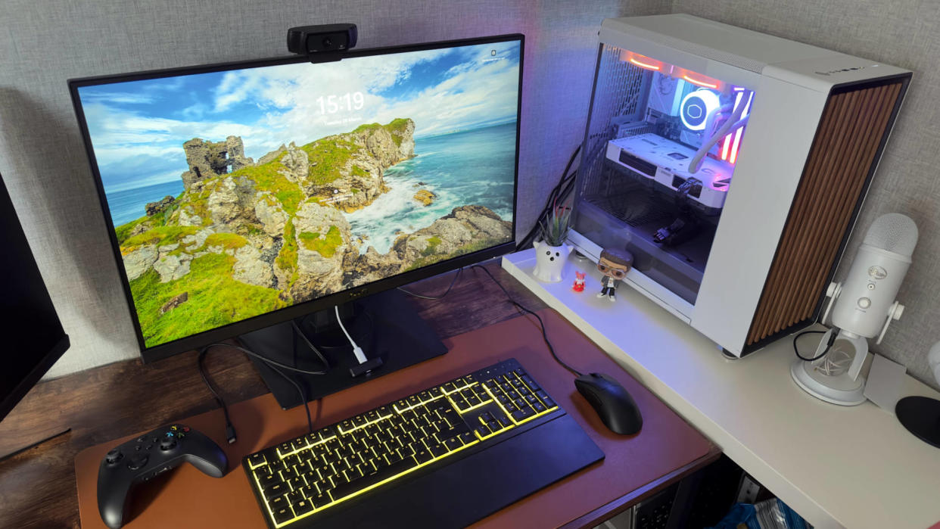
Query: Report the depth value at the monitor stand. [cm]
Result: 120.5 centimeters
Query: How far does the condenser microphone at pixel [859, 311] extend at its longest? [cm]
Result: 27.7 centimeters
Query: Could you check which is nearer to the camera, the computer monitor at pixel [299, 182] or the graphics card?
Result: The computer monitor
